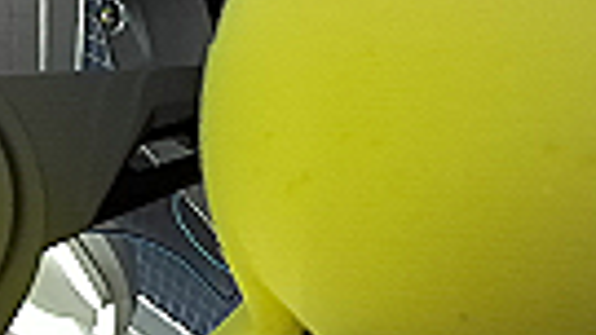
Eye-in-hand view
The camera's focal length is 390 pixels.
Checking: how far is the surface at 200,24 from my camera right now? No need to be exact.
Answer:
21 inches
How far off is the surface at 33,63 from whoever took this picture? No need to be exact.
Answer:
42 inches
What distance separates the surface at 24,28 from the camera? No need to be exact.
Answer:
40 inches
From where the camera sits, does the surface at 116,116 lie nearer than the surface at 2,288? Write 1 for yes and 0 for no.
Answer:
0
